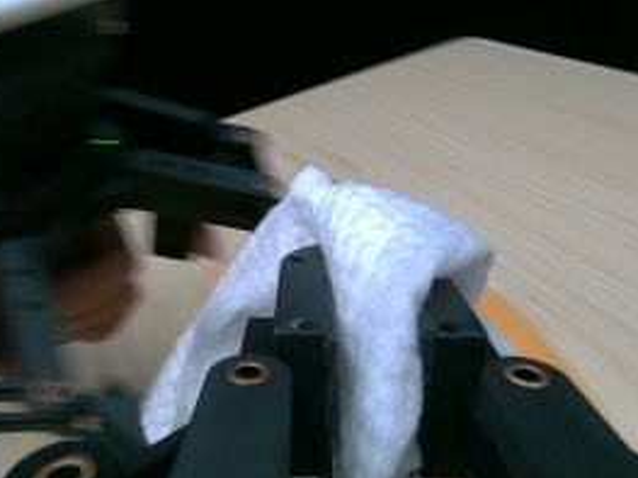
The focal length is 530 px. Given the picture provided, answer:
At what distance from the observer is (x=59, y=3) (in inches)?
5.08

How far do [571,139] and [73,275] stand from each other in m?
0.390

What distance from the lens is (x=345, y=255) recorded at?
9.0 cm

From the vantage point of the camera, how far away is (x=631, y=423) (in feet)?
0.735

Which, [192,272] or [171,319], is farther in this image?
[192,272]

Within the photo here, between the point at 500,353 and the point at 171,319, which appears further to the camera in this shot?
the point at 171,319

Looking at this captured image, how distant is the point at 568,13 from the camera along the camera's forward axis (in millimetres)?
1465

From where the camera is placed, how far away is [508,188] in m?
0.380

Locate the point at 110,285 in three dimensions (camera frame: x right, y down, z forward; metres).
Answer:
(-0.076, 0.017, 0.189)

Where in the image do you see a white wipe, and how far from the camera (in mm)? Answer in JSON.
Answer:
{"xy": [372, 287], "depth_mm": 85}

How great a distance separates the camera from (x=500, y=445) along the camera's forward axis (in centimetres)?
6.1

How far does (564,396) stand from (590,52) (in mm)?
1732

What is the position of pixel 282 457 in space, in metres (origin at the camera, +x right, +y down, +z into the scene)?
(-0.004, 0.022, 0.054)

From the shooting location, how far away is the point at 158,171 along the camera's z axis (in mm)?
163

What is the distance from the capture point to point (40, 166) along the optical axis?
15.2 centimetres

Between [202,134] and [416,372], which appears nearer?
[416,372]

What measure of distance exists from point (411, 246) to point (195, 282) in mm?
259

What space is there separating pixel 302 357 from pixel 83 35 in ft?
0.378
